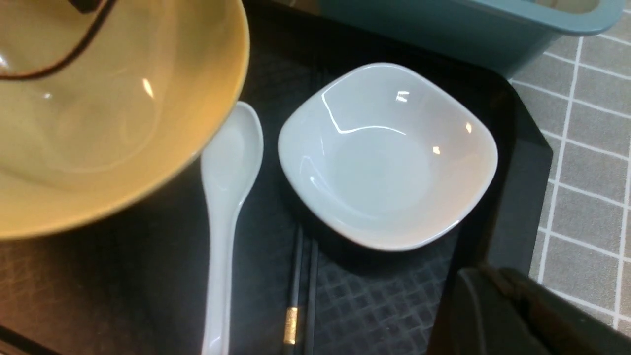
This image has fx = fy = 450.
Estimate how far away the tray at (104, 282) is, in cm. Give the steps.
Physical span ≈ 19.2 cm
Edge pixels: (257, 178), (543, 193)
Span in pixels = √((543 - 257)² + (193 - 178)²) = 286 px
Depth = focal length × physical span / span in pixels = 450 × 19.2 / 286 = 30.2 cm
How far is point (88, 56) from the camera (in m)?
0.307
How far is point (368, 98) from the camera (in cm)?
33.0
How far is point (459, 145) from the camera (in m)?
0.310
